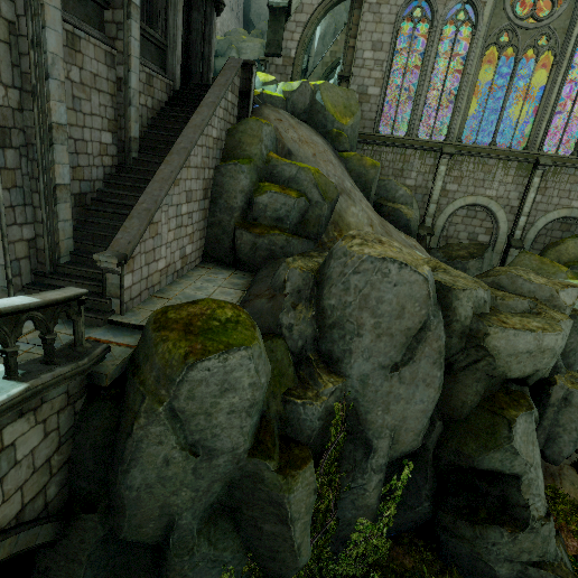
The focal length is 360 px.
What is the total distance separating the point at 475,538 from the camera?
9365 mm

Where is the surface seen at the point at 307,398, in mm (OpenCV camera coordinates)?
(381, 2360, 7808)

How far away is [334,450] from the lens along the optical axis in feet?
26.6

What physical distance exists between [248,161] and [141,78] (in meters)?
4.15

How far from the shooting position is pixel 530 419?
9392 mm

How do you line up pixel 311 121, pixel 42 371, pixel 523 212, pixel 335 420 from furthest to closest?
pixel 523 212 → pixel 311 121 → pixel 335 420 → pixel 42 371

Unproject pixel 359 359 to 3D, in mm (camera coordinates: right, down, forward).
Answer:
(1550, 1567, 8146)

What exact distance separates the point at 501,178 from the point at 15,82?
2209 cm

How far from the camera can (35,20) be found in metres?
6.68

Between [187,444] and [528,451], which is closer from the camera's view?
[187,444]

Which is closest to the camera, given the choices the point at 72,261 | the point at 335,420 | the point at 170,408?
the point at 170,408

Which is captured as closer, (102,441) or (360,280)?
(102,441)

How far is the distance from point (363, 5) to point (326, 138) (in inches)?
312

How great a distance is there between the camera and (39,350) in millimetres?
6423

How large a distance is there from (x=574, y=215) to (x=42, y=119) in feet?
81.1

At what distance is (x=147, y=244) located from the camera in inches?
335

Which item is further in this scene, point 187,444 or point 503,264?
point 503,264

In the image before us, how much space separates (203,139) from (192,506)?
970 cm

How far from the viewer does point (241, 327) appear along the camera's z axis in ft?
22.3

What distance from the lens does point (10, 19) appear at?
652cm

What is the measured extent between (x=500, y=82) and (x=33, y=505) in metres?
50.2

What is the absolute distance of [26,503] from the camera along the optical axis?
17.0ft

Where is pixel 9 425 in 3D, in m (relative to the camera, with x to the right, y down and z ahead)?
(-3.73, 1.81, 4.61)
